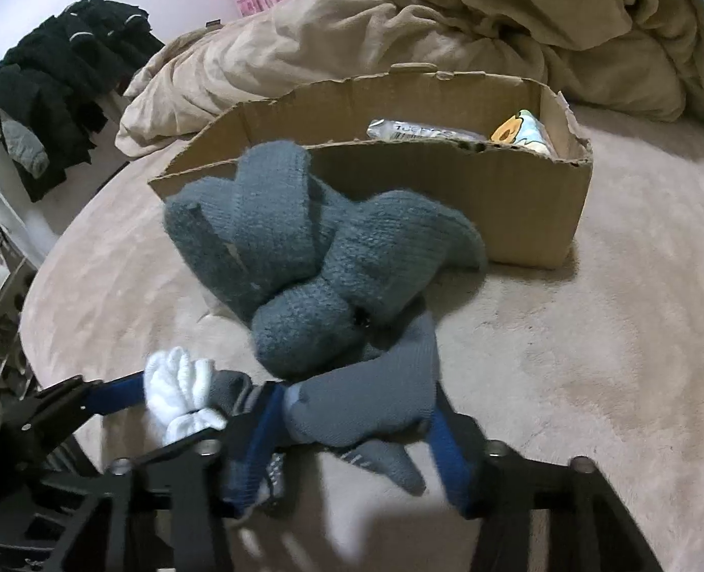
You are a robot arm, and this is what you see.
[INFO] Euclidean distance the cardboard box @ (534, 202) to the spot at pixel (418, 230): 2 inches.
[INFO] the bed @ (610, 329) distance from the spot at pixel (129, 118): 37 inches.
[INFO] the bed @ (610, 329) depth from viewpoint: 4 inches.
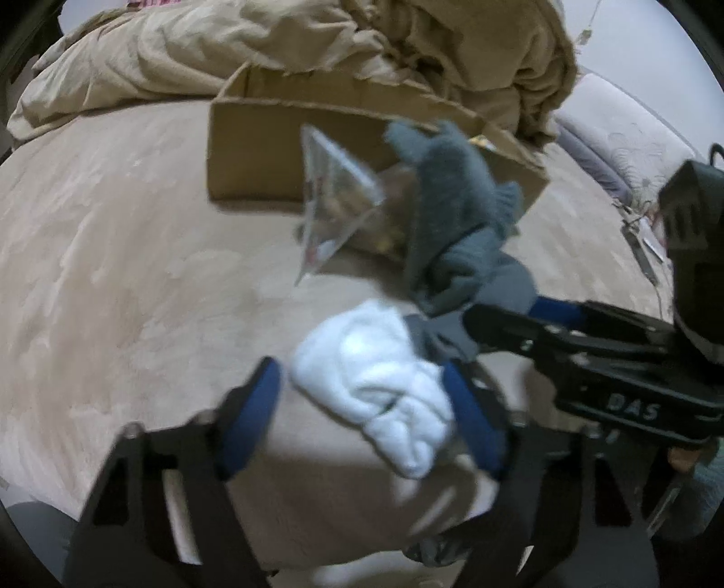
[INFO] Euclidean distance the spot at pixel (424, 71) to the spot at pixel (316, 515): 21 inches.
[INFO] the spot at pixel (589, 316) distance from the spot at pixel (533, 378): 2 inches.
[INFO] the spot at pixel (589, 316) depth from viewpoint: 5 inches.
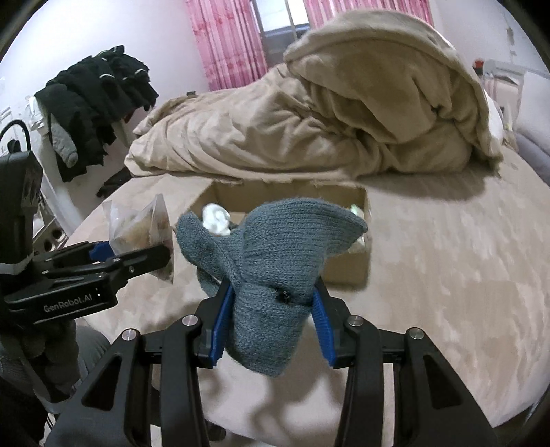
[INFO] Euclidean distance the spot at pixel (223, 199) to the grey-blue knitted glove @ (272, 254): 11 inches.
[INFO] the box @ (346, 271) distance from the bag @ (140, 223): 8 inches.
[INFO] the box @ (346, 271) depth from viewpoint: 9 inches.
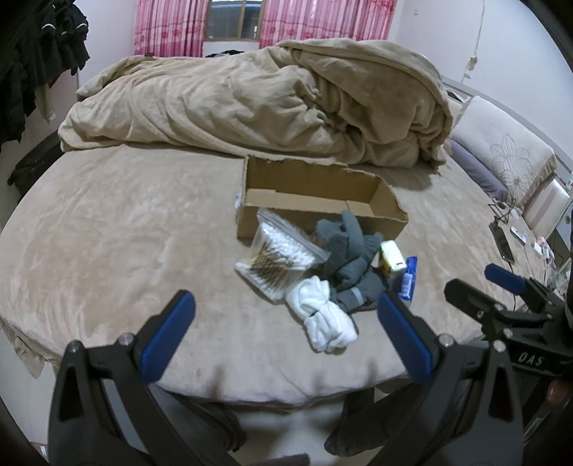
[INFO] Euclidean distance the spot at pixel (427, 163) to the blue tissue pack @ (410, 278): 29 inches.
[INFO] the small green-white tissue pack @ (392, 260) distance from the crumpled beige duvet @ (269, 104): 15 inches.
[INFO] the small green-white tissue pack @ (392, 260) depth from viewpoint: 10 inches.
